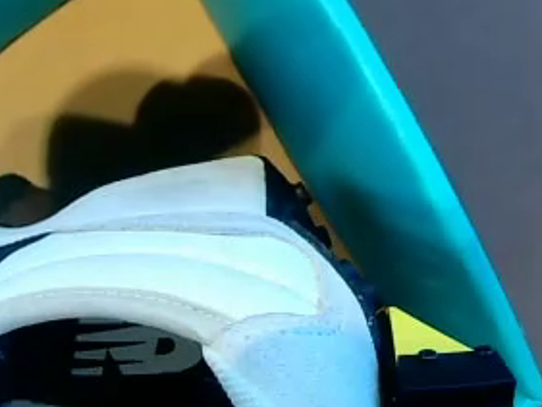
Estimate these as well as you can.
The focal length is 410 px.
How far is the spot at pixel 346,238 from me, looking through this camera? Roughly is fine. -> 24 cm
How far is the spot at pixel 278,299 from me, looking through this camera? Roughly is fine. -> 8 cm
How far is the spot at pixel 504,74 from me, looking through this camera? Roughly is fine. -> 27 cm
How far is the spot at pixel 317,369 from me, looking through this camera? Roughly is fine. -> 7 cm
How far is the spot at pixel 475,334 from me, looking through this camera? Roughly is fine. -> 15 cm
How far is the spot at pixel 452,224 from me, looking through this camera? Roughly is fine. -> 12 cm
